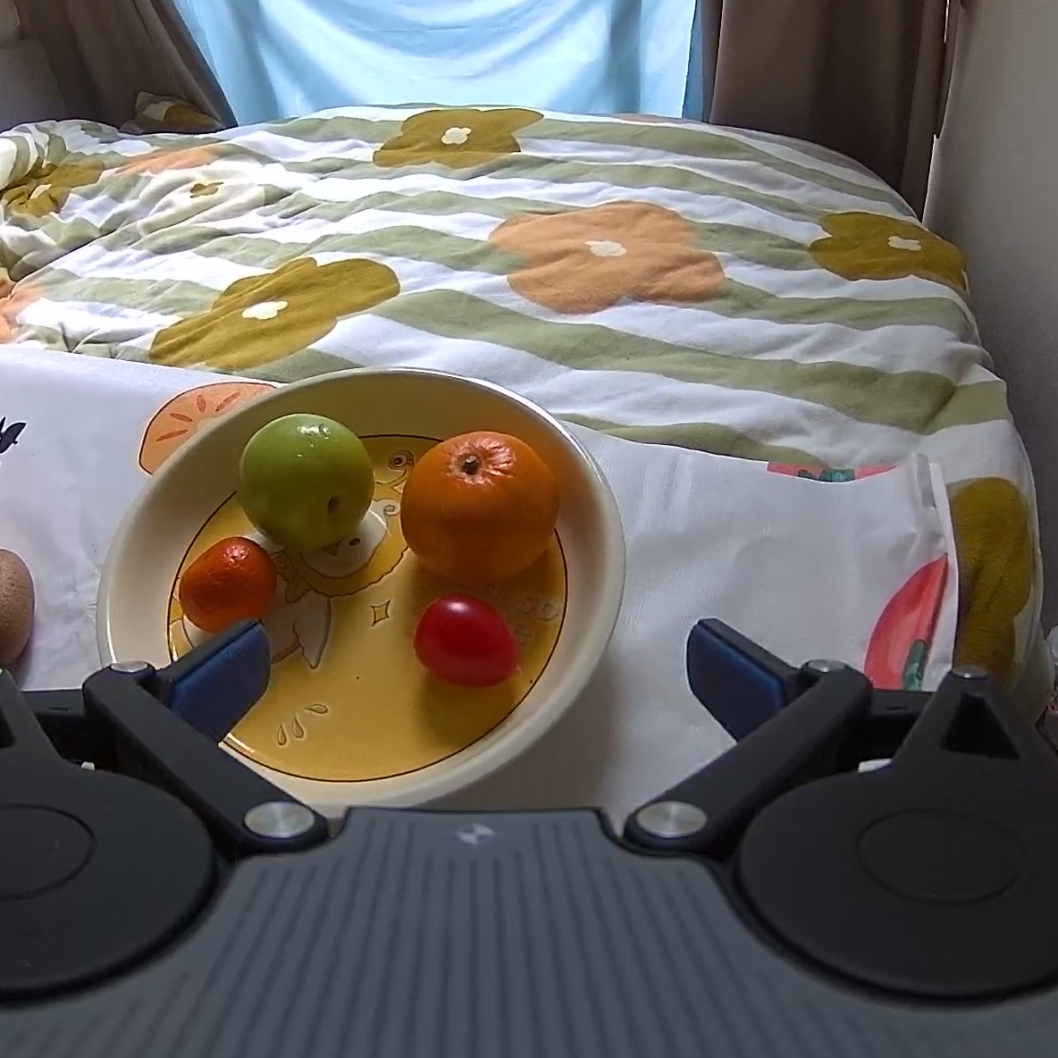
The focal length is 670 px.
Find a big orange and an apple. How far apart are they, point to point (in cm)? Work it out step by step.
Big orange: pixel (480, 506), depth: about 23.0 cm
Apple: pixel (304, 482), depth: about 24.6 cm
Offset in the image plane: about 6.6 cm
Depth offset = 24.6 - 23.0 = 1.6 cm
Total distance = sqrt(offset in the image plane^2 + depth offset^2) = sqrt(6.6^2 + 1.6^2) = 6.8 cm
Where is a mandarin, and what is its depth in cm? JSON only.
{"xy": [226, 583], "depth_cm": 22.5}
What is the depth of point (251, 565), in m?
0.232
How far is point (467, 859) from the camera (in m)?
0.052
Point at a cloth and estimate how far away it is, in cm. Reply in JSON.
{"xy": [52, 419], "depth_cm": 36.8}
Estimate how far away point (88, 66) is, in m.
1.370
